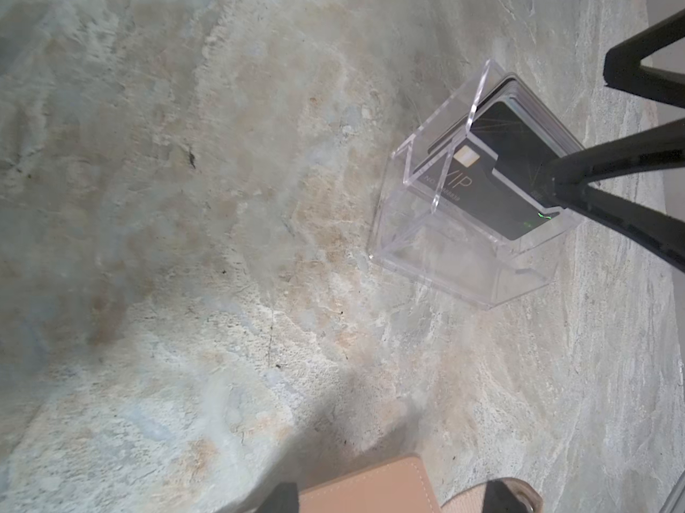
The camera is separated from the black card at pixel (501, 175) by 17.0 centimeters.
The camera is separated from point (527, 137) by 15.5 centimeters.
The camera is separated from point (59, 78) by 14.0 centimeters.
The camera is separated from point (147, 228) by 14.7 centimeters.
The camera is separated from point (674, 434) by 39.5 centimeters.
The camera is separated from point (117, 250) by 14.3 centimeters.
